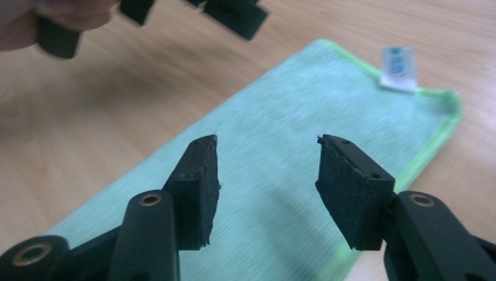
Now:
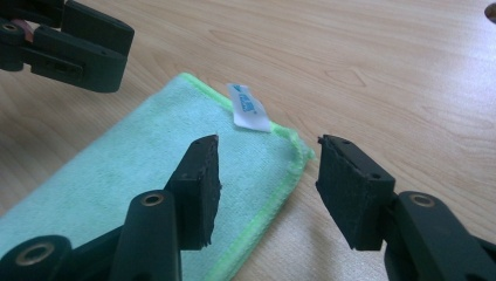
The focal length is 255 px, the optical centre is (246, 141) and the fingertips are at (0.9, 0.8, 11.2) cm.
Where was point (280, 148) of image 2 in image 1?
[429, 106]
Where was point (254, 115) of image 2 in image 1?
[402, 77]
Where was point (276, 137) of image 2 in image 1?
[424, 98]
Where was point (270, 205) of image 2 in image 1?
[420, 158]
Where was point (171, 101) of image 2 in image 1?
[313, 60]
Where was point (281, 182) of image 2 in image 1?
[435, 135]
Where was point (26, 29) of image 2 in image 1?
out of view
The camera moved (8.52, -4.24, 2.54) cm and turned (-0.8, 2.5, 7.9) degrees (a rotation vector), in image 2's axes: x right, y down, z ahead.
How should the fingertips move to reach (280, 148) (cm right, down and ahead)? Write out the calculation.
In image 1: (429, 106)
Lens distortion: small
Without the rotation = (429, 106) rotated by (0.8, -2.5, -7.9) degrees = (407, 80)
Disparity in x = 407 - 280 = 127 px
Pixels from centre = 407 - 246 = 161 px
Depth = (focal length * move right - pixels from centre * move ahead) / disparity = (255 * 8.52 - 161 * 2.54) / 127 = (2172.6 - 408.94) / 127 = 1763.66 / 127 = 13.9 cm
Right of the camera = (x - centre x) * depth / focal length = (280 - 246) * 13.9 / 255 = 1.9 cm
Down from the camera = (y - centre y) * depth / focal length = (148 - 141) * 13.9 / 255 = 0.4 cm
From the fingertips = (right, down, depth) - fingertips = (1.9, 0.4, 13.9) - (0.9, 0.8, 11.2) = (1.0, -0.4, 2.7) cm
Between the fingers? no
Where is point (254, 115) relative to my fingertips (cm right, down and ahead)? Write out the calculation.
In image 1: (402, 77)
Lens distortion: small
Without the rotation = (402, 77) rotated by (0.8, -2.5, -7.9) degrees = (378, 55)
Disparity in x = 378 - 254 = 124 px
Pixels from centre = 378 - 246 = 132 px
Depth = (focal length * move right - pixels from centre * move ahead) / disparity = (255 * 8.52 - 132 * 2.54) / 124 = (2172.6 - 335.28) / 124 = 1837.32 / 124 = 14.8 cm
Right of the camera = (x - centre x) * depth / focal length = (254 - 246) * 14.8 / 255 = 0.5 cm
Down from the camera = (y - centre y) * depth / focal length = (115 - 141) * 14.8 / 255 = -1.5 cm
From the fingertips = (right, down, depth) - fingertips = (0.5, -1.5, 14.8) - (0.9, 0.8, 11.2) = (-0.4, -2.3, 3.6) cm
Between the fingers? no
